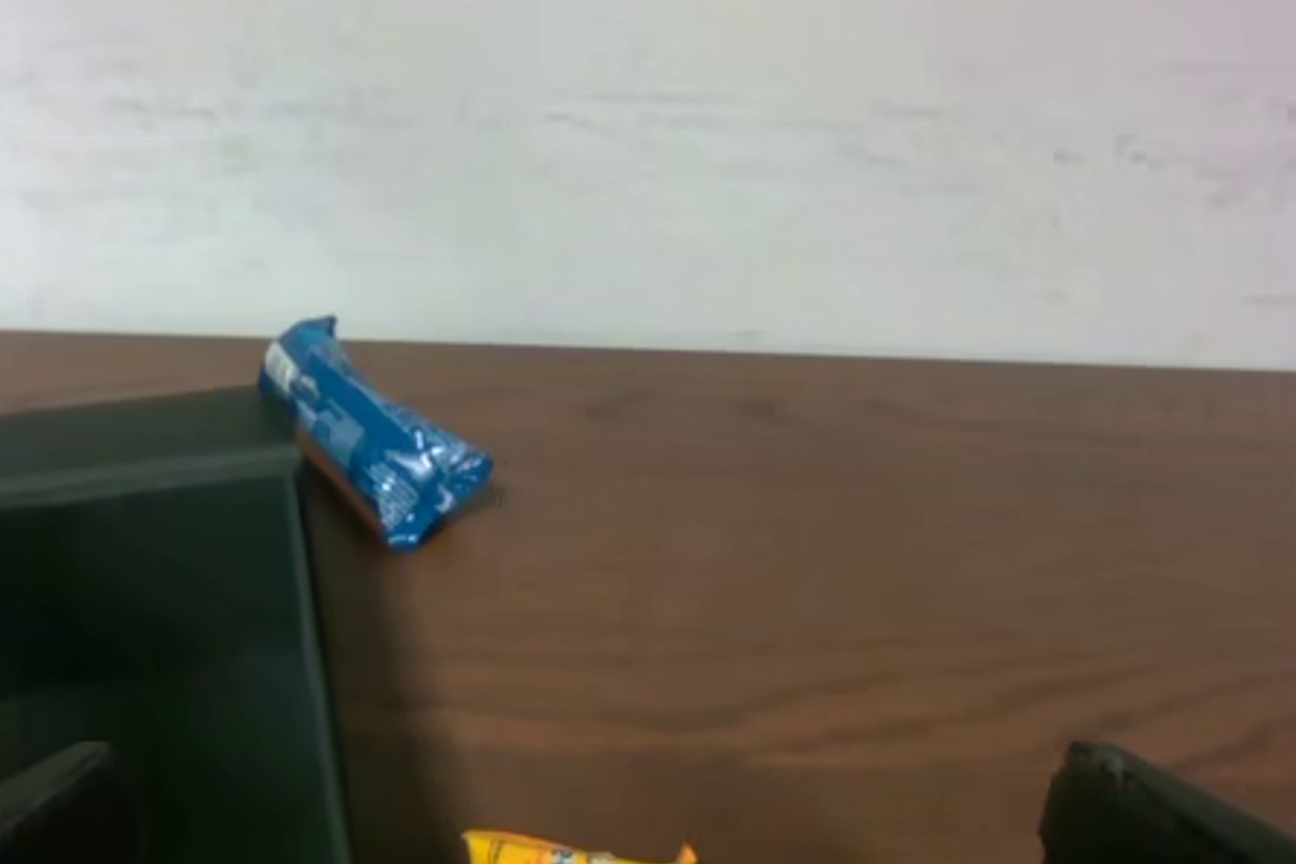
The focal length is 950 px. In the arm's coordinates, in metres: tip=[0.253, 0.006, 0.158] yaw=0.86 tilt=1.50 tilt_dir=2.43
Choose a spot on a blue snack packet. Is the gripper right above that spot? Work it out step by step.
Blue snack packet: at (401, 462)
Going straight down, the gripper lands: below the image
Error right in the image: about -0.081 m
Error up in the image: about 0.306 m
Image right, in the arm's axes = (cos(yaw), sin(yaw)) = (cos(0.86), sin(0.86)) = (0.652, 0.758)
Image up, in the arm's axes = (-sin(yaw), cos(yaw)) = (-0.758, 0.652)
Move = error right * image right + error up * image up = -0.081 * (0.652, 0.758) + 0.306 * (-0.758, 0.652) = (-0.285, 0.138) m
Target = tip + move = (0.253, 0.006) + (-0.285, 0.138) = (-0.032, 0.144) m
Length of the move = sqrt((-0.285)^2 + 0.138^2) = 0.317 m
Lined up (within 0.02 m)? 0.317 >= 0.02, so no
